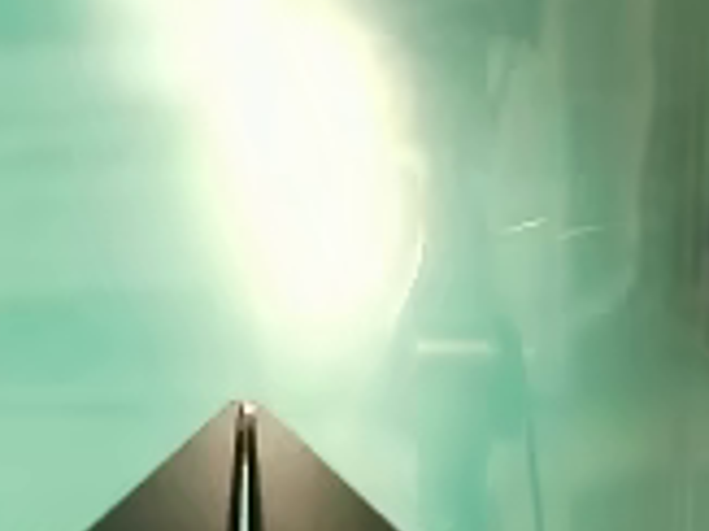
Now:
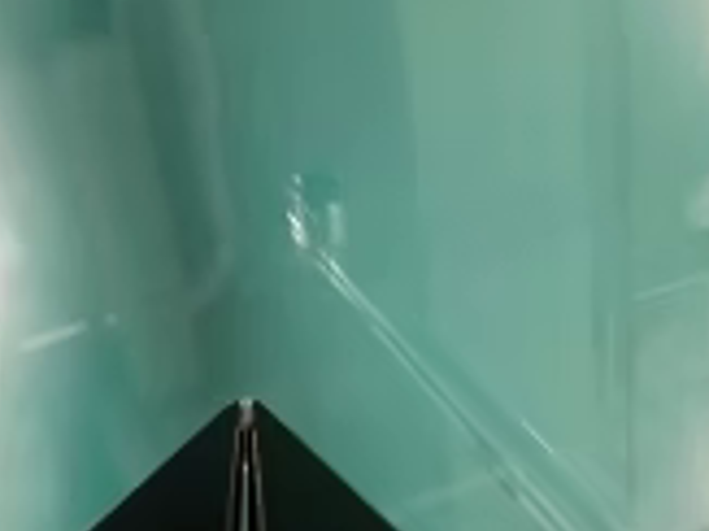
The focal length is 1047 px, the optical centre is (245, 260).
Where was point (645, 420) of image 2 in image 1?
out of view
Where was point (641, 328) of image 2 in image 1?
out of view
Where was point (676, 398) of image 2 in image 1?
out of view
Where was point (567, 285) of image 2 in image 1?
out of view
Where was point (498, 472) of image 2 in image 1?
out of view
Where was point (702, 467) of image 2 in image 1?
out of view
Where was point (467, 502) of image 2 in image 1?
out of view
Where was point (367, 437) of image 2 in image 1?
out of view
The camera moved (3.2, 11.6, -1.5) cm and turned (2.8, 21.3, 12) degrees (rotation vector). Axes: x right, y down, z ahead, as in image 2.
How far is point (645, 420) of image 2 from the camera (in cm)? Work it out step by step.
Same point in image 1: out of view, so can't triangulate
Depth by eye ≈ 47.7 cm
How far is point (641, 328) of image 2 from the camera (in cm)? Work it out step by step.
Same point in image 1: out of view, so can't triangulate
Depth by eye ≈ 45.7 cm
